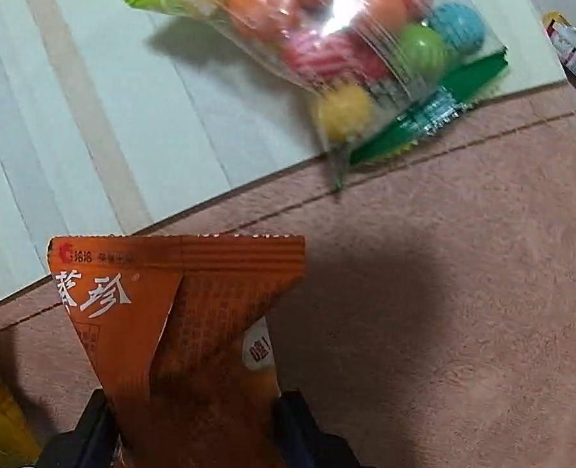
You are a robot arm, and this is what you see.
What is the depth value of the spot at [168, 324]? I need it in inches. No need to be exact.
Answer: 4 in
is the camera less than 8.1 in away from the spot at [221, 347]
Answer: Yes
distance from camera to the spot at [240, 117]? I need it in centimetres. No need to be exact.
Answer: 17 cm
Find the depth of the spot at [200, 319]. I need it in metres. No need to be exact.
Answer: 0.09 m
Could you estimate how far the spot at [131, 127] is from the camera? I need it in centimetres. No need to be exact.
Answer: 17 cm
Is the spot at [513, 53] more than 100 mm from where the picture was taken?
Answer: Yes
